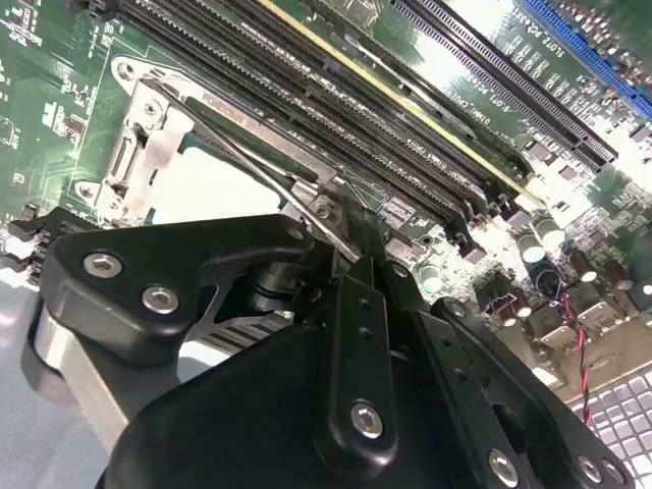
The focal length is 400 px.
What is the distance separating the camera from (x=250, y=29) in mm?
122

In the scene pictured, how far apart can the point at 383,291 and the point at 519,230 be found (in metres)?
0.080

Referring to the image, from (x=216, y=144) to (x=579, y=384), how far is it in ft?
0.585

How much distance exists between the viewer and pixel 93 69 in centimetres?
13.5

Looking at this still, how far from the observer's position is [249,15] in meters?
0.120

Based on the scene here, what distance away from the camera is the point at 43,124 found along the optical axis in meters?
0.149

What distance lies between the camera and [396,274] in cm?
12.5

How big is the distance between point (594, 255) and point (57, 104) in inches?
8.56

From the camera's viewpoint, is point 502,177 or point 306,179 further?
point 306,179

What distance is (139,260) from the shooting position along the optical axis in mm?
76

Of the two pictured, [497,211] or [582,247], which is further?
[582,247]

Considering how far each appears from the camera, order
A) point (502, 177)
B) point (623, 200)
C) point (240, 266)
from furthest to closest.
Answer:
1. point (623, 200)
2. point (502, 177)
3. point (240, 266)

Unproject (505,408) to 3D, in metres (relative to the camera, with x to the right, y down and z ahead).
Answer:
(0.043, 0.039, 0.095)

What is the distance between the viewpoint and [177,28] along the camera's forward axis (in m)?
0.123

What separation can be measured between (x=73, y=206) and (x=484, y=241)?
0.168m

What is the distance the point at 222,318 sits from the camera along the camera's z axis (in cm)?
10.1

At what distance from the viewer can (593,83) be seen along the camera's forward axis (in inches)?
5.00

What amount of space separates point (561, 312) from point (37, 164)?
0.227 meters

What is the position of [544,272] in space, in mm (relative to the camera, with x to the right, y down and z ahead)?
(92, 13, 168)

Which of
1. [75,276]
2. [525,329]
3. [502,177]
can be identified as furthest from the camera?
[525,329]

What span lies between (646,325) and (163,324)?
181mm

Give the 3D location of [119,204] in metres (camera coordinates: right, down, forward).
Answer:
(-0.083, -0.015, 0.162)

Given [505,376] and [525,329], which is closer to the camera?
[505,376]
